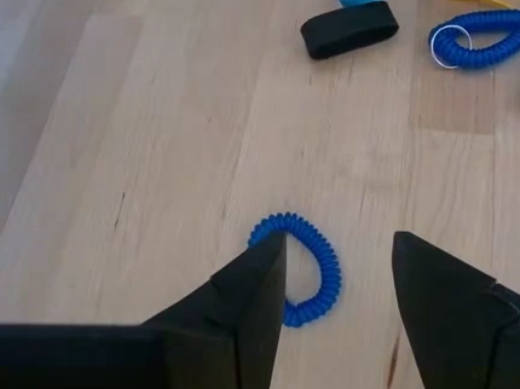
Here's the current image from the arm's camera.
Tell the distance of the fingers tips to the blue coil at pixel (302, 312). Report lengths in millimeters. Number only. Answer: 94
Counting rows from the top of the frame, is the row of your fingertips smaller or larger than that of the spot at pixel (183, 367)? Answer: smaller
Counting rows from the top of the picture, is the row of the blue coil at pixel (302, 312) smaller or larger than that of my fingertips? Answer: larger
